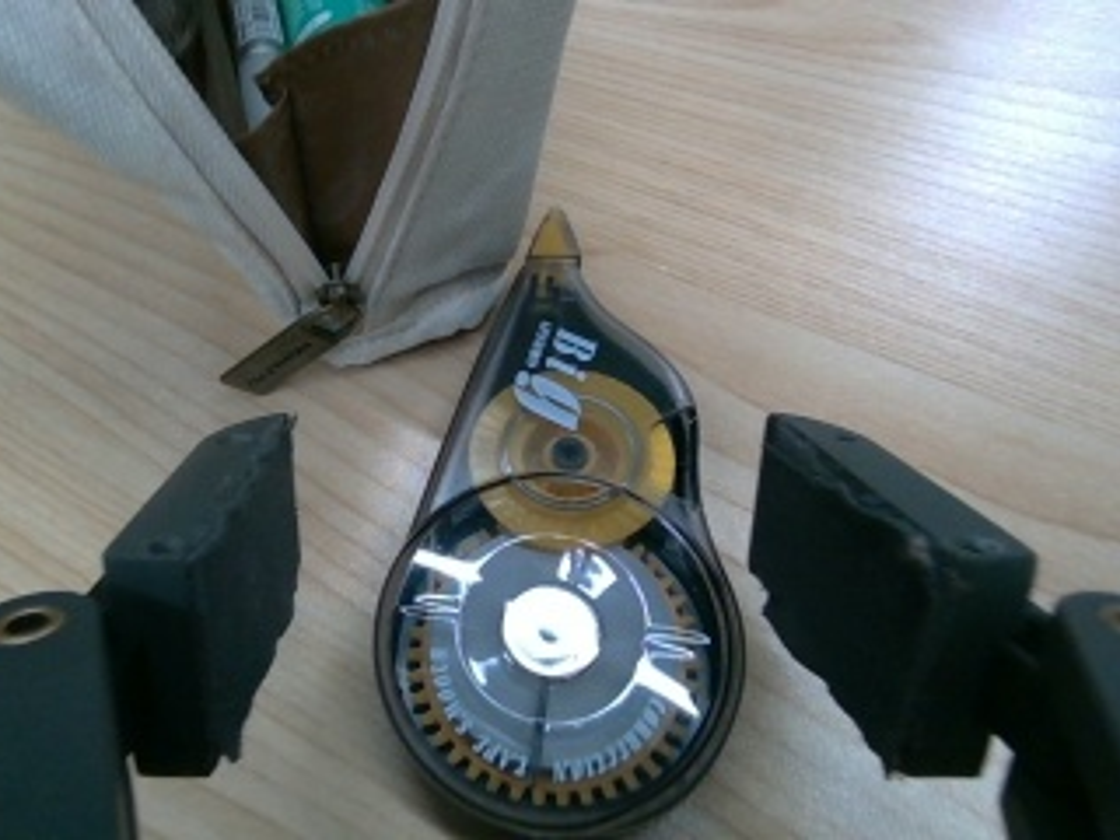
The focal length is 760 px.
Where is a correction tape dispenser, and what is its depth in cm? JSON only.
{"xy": [561, 607], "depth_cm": 10.3}
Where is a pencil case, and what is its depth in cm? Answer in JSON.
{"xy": [302, 159], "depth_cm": 10.7}
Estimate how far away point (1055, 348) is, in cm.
13.2
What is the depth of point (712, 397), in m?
0.133
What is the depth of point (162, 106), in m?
0.087
